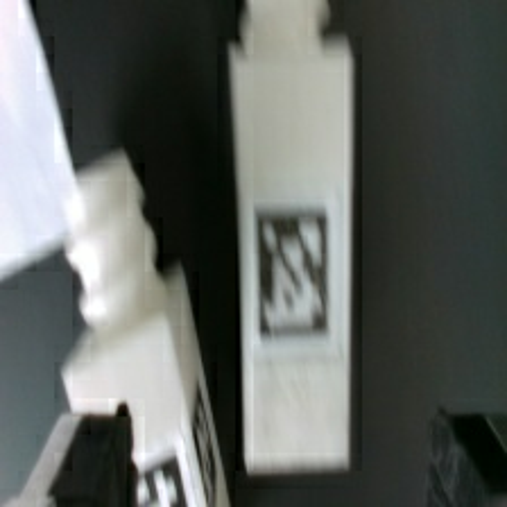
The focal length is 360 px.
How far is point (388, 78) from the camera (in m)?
0.125
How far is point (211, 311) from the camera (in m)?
0.133
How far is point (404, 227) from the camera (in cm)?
13.3
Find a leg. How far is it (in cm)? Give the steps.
Pixel: (295, 272)
Edge pixels: (241, 251), (349, 251)
Apparent span = 349 - 241 = 108 px
Physical span ≈ 3.1 cm
Distance from the camera = focal length · physical span / apparent span = 360 · 3.1 / 108 = 10.3 cm
